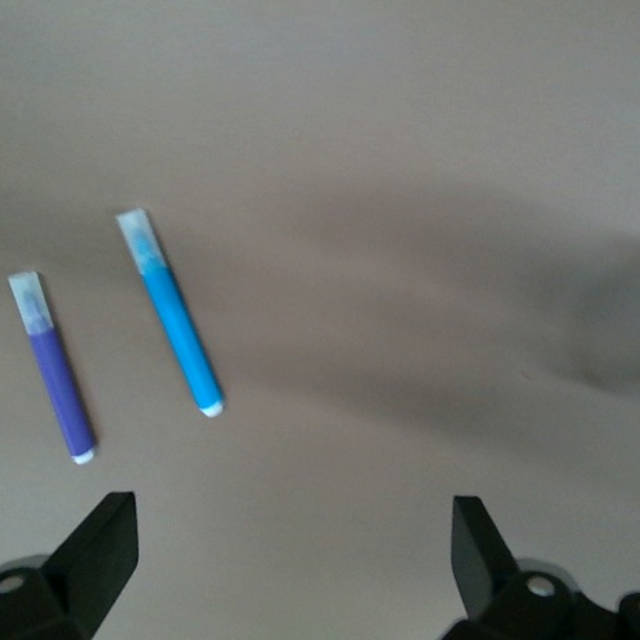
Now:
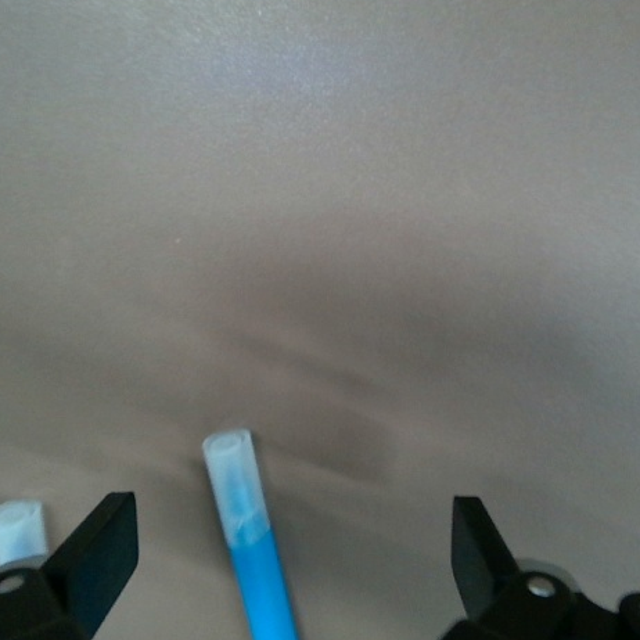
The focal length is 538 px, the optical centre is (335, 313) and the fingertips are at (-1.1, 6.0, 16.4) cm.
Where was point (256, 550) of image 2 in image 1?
[157, 277]
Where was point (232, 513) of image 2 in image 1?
[138, 252]
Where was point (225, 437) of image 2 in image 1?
[128, 212]
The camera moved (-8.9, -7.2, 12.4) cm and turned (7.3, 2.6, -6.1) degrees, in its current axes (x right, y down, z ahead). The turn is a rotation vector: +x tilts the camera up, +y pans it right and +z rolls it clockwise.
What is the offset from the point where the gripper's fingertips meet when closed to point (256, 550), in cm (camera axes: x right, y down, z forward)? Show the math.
Same point in image 1: (157, 277)
Lens distortion: small
Corrected for the turn = (157, 277) rotated by (-7.3, -2.6, 6.1) degrees = (131, 325)
Parallax in y = 325 − 550 = -225 px
Pixels from centre = 325 − 313 = 12 px
Depth = (focal length × move down − pixels from centre × move ahead) ÷ parallax = (538 × (-7.2) − 12 × 12.4) ÷ (-225) = (-3873.6 − 148.8) ÷ (-225) = -4022.4 ÷ (-225) = 17.9 cm
Right of the camera = (x − centre x) × depth ÷ focal length = (256 − 335) × 17.9 ÷ 538 = -2.6 cm
Down from the camera = (y − centre y) × depth ÷ focal length = (550 − 313) × 17.9 ÷ 538 = 7.9 cm
Offset = (right, down, depth) − fingertips = (-2.6, 7.9, 17.9) − (-1.1, 6.0, 16.4) = (-1.5, 1.9, 1.5) cm
Between the fingers? no
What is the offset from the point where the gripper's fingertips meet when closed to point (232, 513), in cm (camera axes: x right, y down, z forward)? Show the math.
Same point in image 1: (138, 252)
Lens distortion: small
Corrected for the turn = (138, 252) rotated by (-7.3, -2.6, 6.1) degrees = (116, 298)
Parallax in y = 298 − 513 = -215 px
Pixels from centre = 298 − 313 = -15 px
Depth = (focal length × move down − pixels from centre × move ahead) ÷ parallax = (538 × (-7.2) − (-15) × 12.4) ÷ (-215) = (-3873.6 − (-186)) ÷ (-215) = -3687.6 ÷ (-215) = 17.2 cm
Right of the camera = (x − centre x) × depth ÷ focal length = (232 − 335) × 17.2 ÷ 538 = -3.3 cm
Down from the camera = (y − centre y) × depth ÷ focal length = (513 − 313) × 17.2 ÷ 538 = 6.4 cm
Offset = (right, down, depth) − fingertips = (-3.3, 6.4, 17.2) − (-1.1, 6.0, 16.4) = (-2.2, 0.4, 0.8) cm
Between the fingers? maybe
